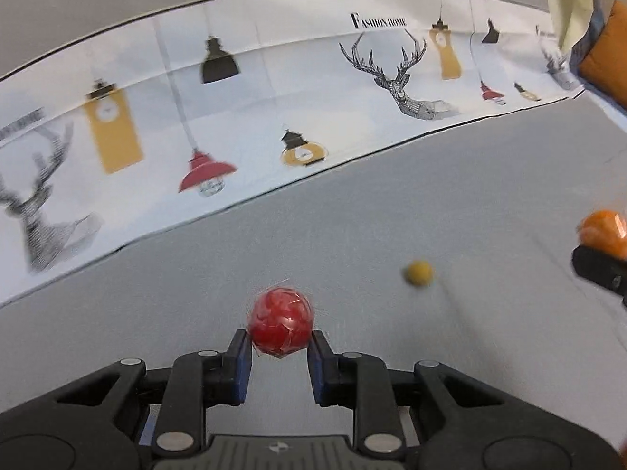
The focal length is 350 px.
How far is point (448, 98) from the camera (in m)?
0.572
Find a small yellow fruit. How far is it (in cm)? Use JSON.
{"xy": [419, 274], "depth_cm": 33.6}
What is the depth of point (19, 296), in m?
0.358
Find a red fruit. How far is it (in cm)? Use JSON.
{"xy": [281, 324], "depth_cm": 14.3}
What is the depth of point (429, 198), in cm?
42.0
